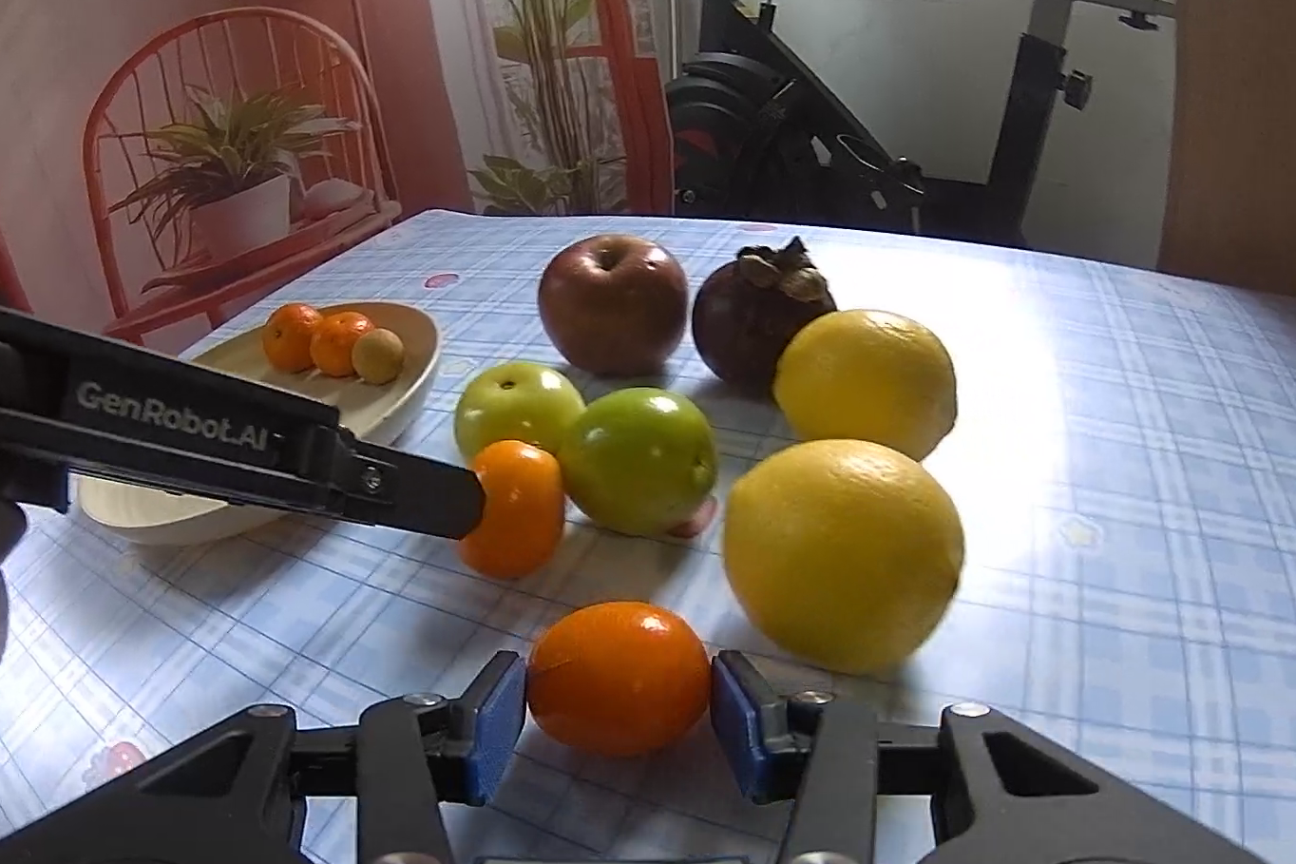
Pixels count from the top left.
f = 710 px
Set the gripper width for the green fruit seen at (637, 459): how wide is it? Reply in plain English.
I'd estimate 45 millimeters.

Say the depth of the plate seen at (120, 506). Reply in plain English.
Looks like 275 millimeters.

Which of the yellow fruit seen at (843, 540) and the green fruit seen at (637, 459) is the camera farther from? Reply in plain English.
The farther one is the green fruit.

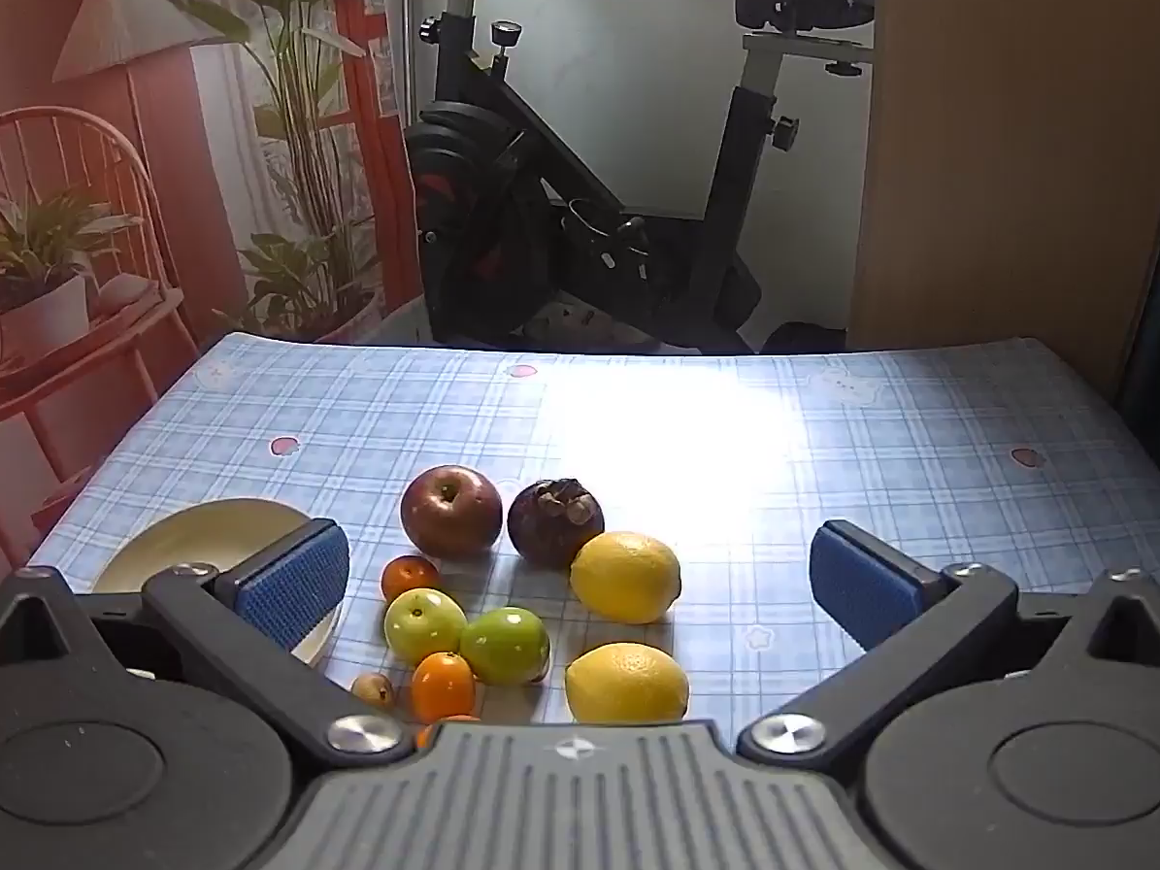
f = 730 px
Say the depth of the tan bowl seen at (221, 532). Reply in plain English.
Looks like 477 millimeters.

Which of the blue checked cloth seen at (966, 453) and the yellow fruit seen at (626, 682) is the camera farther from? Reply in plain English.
The farther one is the blue checked cloth.

